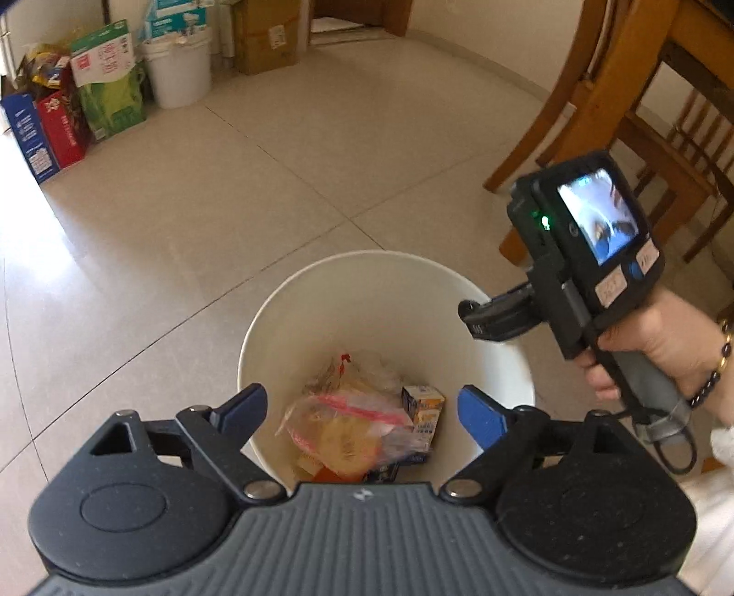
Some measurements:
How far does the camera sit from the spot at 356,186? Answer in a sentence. I'd say 761 millimetres.
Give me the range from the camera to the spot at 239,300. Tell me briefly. Roughly 565 millimetres from the viewpoint.
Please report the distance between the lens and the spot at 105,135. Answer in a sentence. The camera is 780 millimetres from the spot at 105,135.
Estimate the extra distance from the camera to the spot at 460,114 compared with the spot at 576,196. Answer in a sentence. It's 929 millimetres deeper.
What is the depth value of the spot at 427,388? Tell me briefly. Depth: 437 millimetres.
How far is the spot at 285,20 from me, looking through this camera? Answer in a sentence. The spot at 285,20 sits about 951 millimetres away.
